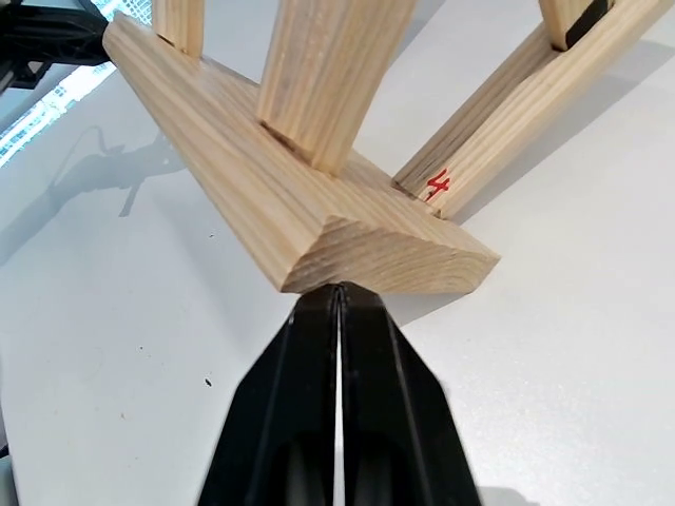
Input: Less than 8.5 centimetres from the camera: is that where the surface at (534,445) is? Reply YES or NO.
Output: NO.
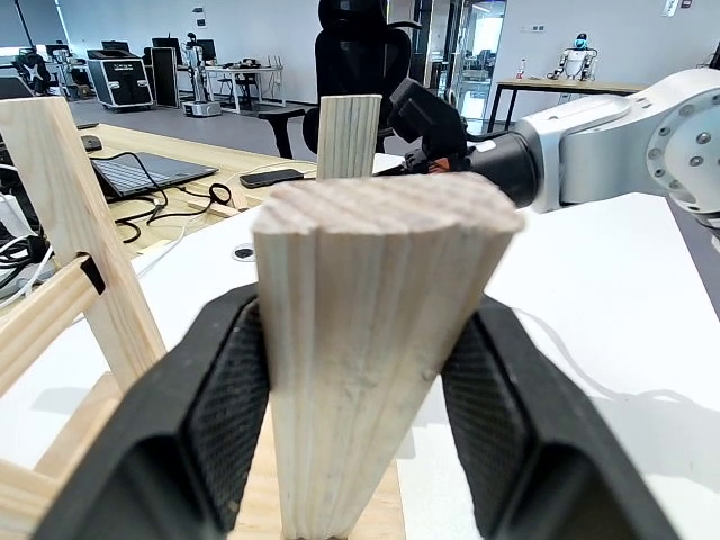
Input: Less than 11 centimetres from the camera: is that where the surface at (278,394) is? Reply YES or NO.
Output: YES.
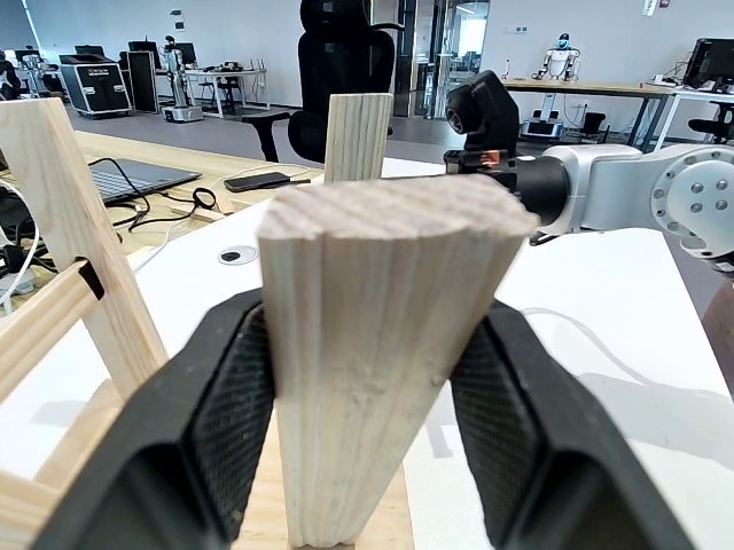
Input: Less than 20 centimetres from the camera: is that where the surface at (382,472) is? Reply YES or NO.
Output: YES.
